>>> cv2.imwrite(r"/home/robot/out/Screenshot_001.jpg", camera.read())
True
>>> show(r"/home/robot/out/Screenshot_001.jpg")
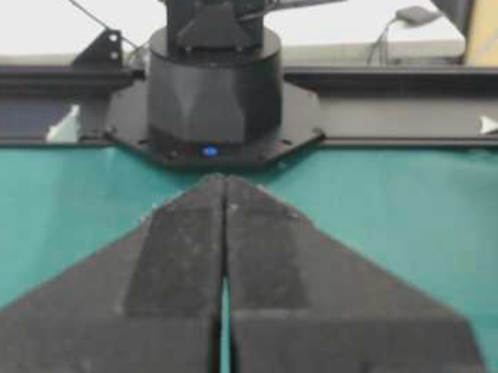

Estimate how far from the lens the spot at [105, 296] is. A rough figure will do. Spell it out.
Four inches
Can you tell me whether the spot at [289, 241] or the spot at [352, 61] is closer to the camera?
The spot at [289, 241]
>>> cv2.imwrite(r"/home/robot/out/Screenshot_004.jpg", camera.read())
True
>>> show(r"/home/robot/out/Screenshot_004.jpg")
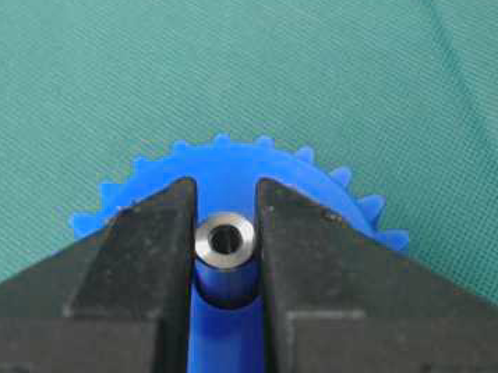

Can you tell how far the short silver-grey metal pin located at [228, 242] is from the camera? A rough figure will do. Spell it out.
Six inches
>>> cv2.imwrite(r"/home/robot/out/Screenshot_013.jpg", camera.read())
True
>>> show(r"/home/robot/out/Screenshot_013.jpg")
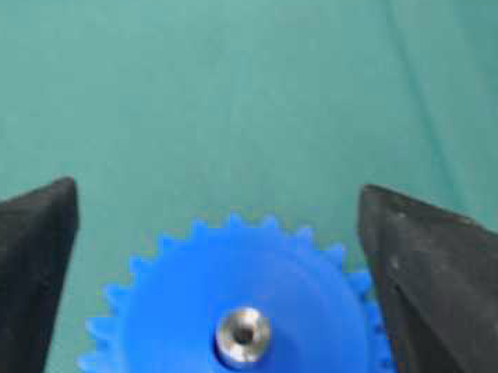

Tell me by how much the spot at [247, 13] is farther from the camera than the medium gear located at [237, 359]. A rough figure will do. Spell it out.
Four inches
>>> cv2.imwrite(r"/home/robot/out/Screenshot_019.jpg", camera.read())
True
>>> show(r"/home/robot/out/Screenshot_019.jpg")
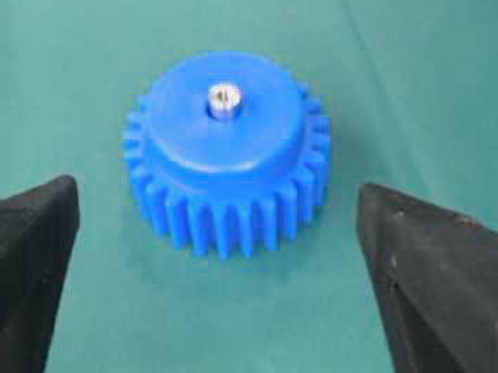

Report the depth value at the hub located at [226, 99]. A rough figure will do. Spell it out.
Thirteen inches
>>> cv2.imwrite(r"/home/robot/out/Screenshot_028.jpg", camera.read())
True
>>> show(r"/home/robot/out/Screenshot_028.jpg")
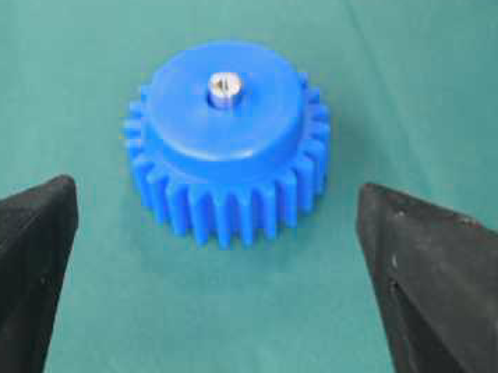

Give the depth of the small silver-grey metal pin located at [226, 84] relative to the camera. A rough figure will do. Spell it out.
Thirteen inches
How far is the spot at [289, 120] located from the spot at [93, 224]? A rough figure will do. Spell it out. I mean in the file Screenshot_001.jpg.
Nine inches
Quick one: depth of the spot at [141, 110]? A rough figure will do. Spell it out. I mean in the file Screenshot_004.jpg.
Nine inches
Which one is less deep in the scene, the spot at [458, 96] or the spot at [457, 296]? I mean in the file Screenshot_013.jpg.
The spot at [457, 296]
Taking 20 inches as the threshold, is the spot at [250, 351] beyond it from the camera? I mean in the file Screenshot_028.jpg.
No
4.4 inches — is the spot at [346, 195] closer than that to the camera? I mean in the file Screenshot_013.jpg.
No
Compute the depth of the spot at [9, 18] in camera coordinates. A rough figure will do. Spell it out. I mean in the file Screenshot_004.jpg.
Ten inches
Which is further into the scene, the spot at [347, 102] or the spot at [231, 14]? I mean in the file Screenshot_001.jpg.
The spot at [347, 102]
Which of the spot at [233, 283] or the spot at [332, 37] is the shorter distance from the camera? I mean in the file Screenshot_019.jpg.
The spot at [233, 283]
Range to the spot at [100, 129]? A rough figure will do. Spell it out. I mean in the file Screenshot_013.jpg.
Eleven inches
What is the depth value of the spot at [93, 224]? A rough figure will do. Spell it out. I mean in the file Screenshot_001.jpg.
Twenty-eight inches
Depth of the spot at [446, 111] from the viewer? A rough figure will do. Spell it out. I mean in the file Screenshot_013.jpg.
Eleven inches
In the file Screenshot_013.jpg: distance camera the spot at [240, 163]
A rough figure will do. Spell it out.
Eleven inches
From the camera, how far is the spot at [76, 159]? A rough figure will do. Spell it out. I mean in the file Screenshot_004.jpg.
Nine inches
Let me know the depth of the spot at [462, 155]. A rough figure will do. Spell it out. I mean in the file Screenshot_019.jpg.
Fifteen inches
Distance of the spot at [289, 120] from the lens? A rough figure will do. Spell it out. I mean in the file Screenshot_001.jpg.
Thirty-three inches
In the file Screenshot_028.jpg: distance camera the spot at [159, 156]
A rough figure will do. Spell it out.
Thirteen inches
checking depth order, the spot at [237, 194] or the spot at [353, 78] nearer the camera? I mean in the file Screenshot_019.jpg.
The spot at [237, 194]
